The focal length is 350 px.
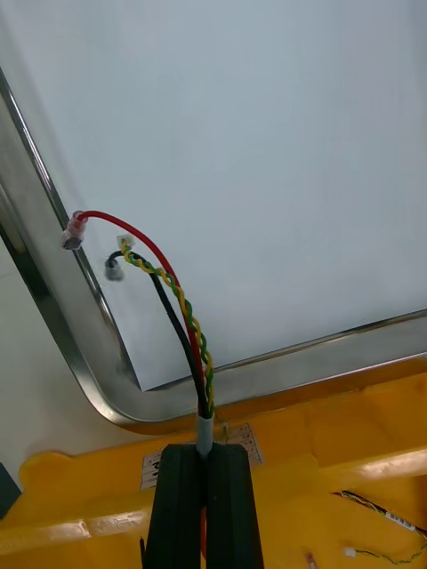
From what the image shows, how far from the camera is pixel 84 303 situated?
0.193 metres

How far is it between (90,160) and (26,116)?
0.123 ft

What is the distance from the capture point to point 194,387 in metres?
0.212

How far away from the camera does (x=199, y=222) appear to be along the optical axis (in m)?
0.187

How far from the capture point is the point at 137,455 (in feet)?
0.747

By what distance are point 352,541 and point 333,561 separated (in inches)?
0.99

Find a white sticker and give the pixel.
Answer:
(243, 440)

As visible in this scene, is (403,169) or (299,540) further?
(299,540)

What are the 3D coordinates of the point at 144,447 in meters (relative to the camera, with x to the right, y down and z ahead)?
(-0.041, 0.110, 0.234)

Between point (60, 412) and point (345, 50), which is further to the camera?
point (60, 412)

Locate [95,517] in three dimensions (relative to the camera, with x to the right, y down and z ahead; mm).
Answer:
(-57, 121, 180)

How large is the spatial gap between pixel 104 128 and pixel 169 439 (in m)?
0.191

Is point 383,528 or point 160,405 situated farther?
point 383,528

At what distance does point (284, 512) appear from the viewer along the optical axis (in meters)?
0.256

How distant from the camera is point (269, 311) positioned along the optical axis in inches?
7.98

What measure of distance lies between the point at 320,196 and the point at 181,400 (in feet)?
0.454

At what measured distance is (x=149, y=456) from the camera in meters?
0.222

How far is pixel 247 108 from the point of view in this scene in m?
0.168
